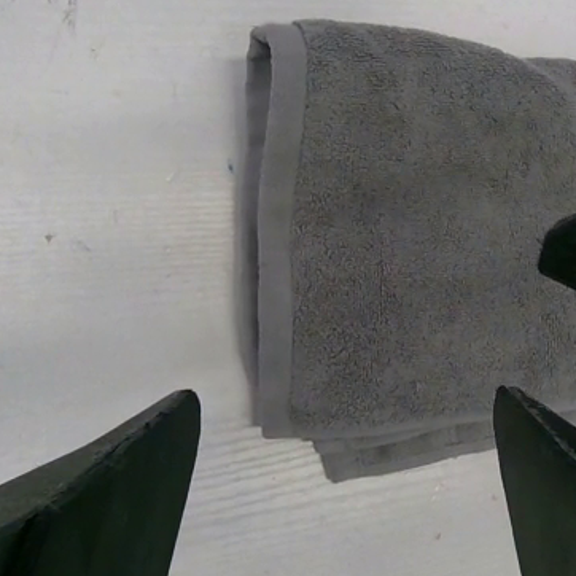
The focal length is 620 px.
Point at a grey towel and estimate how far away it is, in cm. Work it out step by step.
Pixel: (416, 161)
Opposite edges: (456, 452), (525, 60)
Size in the image = √((525 - 456)² + (452 - 60)²) = 398 px
Physical size ≈ 19.1 cm
Depth = focal length · physical size / size in the image = 620 · 19.1 / 398 = 29.8 cm
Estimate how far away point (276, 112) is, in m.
0.245
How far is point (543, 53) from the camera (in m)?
0.335
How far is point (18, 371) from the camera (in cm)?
23.6
